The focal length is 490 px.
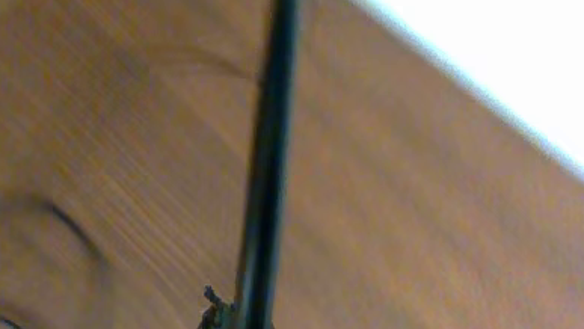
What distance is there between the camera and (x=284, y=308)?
0.991ft

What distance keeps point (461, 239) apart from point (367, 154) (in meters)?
0.079

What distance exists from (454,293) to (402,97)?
134mm

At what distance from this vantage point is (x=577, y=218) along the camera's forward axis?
0.331 meters

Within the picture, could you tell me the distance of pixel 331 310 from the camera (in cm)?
30.4

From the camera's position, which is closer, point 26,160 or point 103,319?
point 103,319

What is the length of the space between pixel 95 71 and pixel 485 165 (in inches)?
10.93

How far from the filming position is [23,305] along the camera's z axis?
292 mm

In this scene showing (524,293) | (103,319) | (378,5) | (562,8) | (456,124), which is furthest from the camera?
(378,5)

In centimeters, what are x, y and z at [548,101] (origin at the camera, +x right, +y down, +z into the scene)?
(16.3, -4.0, 32.8)

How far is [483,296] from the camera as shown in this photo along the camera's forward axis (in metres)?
0.312

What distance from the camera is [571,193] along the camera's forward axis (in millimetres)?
336

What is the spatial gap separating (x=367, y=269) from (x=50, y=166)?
0.721 feet

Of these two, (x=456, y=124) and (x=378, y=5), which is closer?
(x=456, y=124)

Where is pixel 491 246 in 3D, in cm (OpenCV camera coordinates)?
(12.5, 5.2, 32.2)

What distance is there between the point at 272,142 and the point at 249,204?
0.045 metres

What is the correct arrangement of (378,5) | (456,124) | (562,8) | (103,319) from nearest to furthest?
(562,8), (103,319), (456,124), (378,5)

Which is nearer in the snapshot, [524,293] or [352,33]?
[524,293]

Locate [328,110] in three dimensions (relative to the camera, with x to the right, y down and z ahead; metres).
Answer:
(0.024, -0.037, 0.343)

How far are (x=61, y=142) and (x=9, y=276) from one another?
0.306ft

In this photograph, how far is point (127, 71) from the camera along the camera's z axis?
34.3cm

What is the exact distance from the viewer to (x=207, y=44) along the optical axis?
13.89 inches

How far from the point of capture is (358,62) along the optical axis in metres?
0.356
